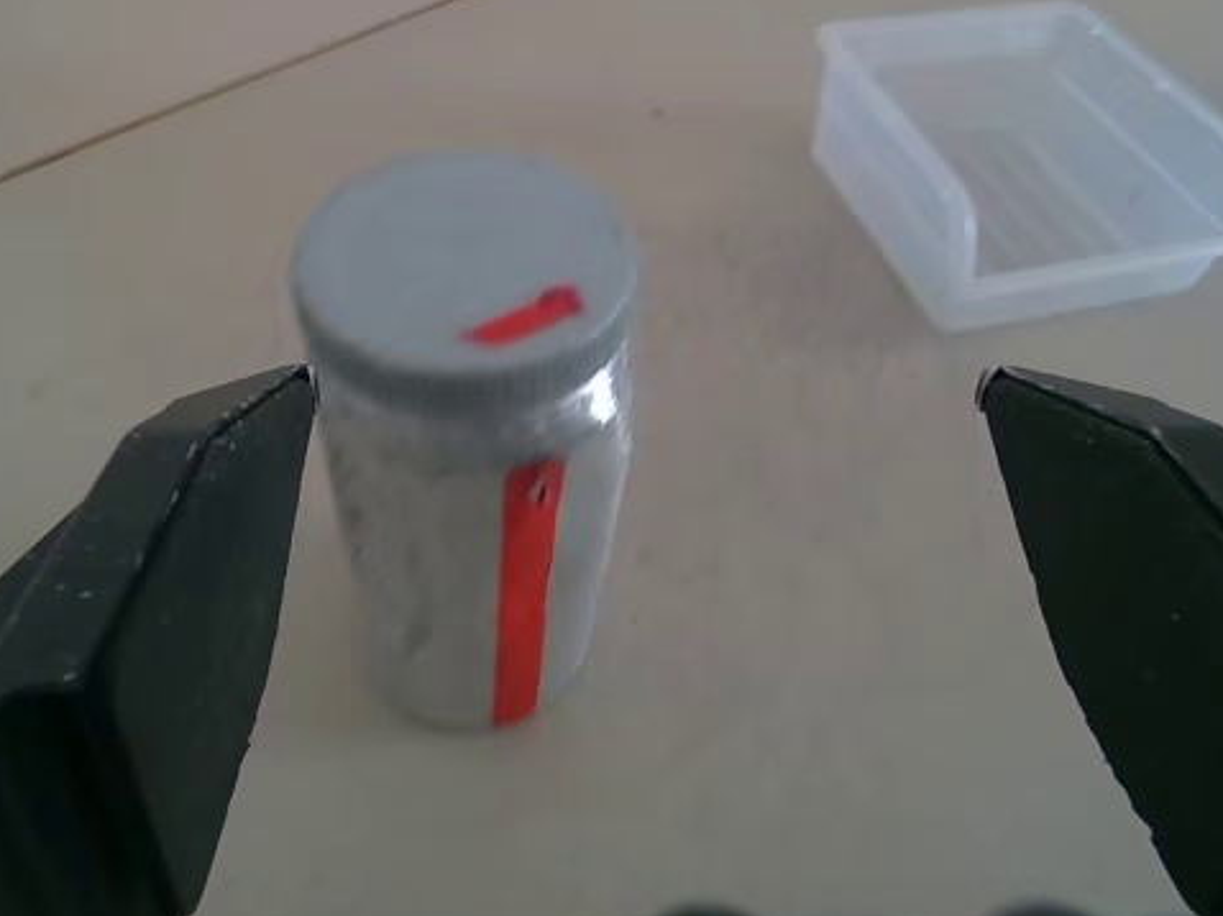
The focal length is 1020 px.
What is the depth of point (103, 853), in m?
0.064
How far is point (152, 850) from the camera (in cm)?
6.5
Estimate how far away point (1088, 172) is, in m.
0.329
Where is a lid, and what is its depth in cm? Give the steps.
Position in the image: (466, 277)
Edges: (292, 280), (635, 280)
Apparent size = 635 - 292 = 343 px
Real size ~ 4.6 cm
Depth = focal length * real size / apparent size = 1020 * 4.6 / 343 = 13.7 cm
